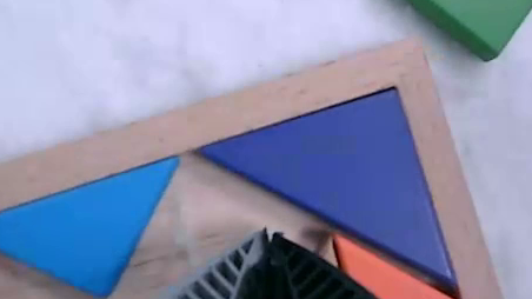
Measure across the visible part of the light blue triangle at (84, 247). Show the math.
Actual size ≈ 2.4 cm
Opposite edges: (67, 191), (100, 296)
Apparent size = sqrt((100 - 67)^2 + (296 - 191)^2) = 110 px
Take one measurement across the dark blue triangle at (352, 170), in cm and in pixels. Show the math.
Actual size ≈ 3.4 cm
Opposite edges: (326, 220), (395, 91)
Apparent size = sqrt((395 - 326)^2 + (220 - 91)^2) = 146 px
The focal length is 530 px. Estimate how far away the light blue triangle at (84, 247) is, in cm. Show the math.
Distance from the camera = focal length * actual size / apparent size = 530 * 2.4 / 110 = 11.6 cm
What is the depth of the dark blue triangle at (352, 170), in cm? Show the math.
Distance from the camera = focal length * actual size / apparent size = 530 * 3.4 / 146 = 12.3 cm
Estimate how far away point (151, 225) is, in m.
0.124
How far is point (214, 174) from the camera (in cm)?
12.6
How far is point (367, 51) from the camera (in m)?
0.126
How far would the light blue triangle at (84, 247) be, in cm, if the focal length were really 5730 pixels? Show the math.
Distance from the camera = focal length * actual size / apparent size = 5730 * 2.4 / 110 = 125.0 cm
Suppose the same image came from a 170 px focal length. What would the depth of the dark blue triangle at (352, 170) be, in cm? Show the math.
Distance from the camera = focal length * actual size / apparent size = 170 * 3.4 / 146 = 4.0 cm
